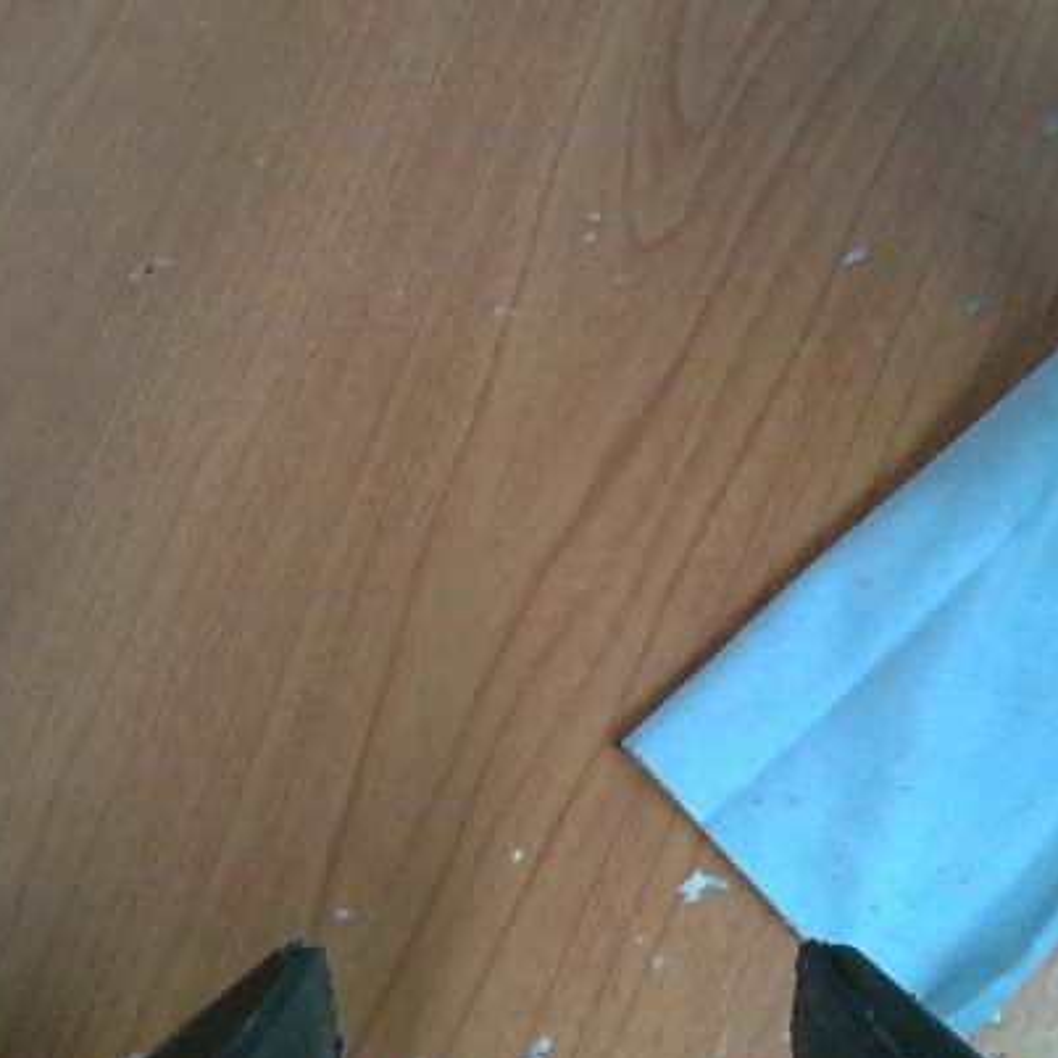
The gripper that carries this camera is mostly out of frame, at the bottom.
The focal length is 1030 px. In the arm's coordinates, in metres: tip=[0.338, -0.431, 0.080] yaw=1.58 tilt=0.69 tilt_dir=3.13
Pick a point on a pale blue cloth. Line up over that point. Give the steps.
Pale blue cloth: at (935, 748)
Going straight down, the gripper lands at: (557, 969)
Error right in the picture ≈ 0.061 m
Error up in the picture ≈ 0.034 m
Picture right, in the arm's axes = (cos(yaw), sin(yaw)) = (cos(1.58), sin(1.58)) = (-0.009, 1.000)
Picture up, in the arm's axes = (-sin(yaw), cos(yaw)) = (-1.000, -0.009)
Move = error right × picture right + error up × picture up = 0.061 × (-0.009, 1.000) + 0.034 × (-1.000, -0.009) = (-0.035, 0.061) m
New position = tip + move = (0.338, -0.431) + (-0.035, 0.061) = (0.303, -0.370) m
Distance to move = √((-0.035)² + 0.061²) = 0.070 m
Lined up before moving (within 0.02 m)? 0.070 ≥ 0.02, so no
